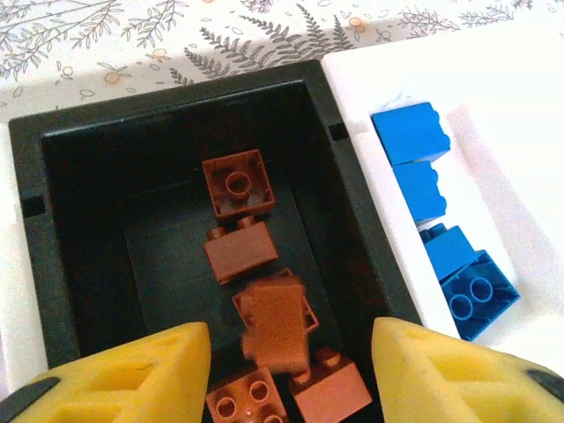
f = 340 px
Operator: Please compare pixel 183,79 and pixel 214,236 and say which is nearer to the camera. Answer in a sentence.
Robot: Of pixel 183,79 and pixel 214,236, the one in front from the camera's view is pixel 214,236.
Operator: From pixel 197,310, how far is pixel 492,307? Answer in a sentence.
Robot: Pixel 197,310 and pixel 492,307 sit about 0.159 m from each other.
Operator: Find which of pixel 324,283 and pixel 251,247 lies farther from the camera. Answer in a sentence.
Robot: Given pixel 324,283 and pixel 251,247, the farther one from the lens is pixel 324,283.
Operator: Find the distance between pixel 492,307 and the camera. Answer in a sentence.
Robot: The camera sees pixel 492,307 at a depth of 0.184 m.
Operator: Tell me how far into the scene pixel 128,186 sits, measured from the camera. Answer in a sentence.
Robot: Relative to the camera, pixel 128,186 sits at a depth of 0.178 m.
